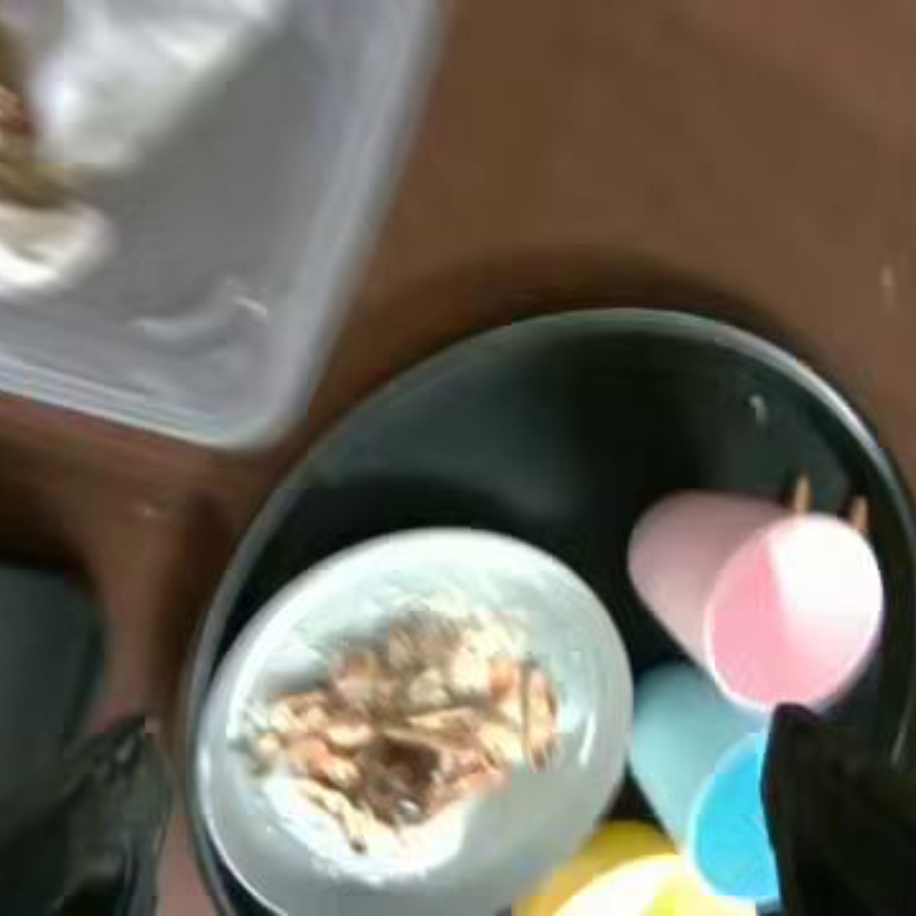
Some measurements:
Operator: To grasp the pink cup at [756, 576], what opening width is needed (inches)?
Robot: 4.0 in
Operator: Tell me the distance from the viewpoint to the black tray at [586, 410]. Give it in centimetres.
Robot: 36.5 cm
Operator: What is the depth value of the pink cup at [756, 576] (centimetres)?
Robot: 30.4 cm
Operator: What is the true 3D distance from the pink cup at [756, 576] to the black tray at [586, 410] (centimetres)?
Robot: 10.4 cm
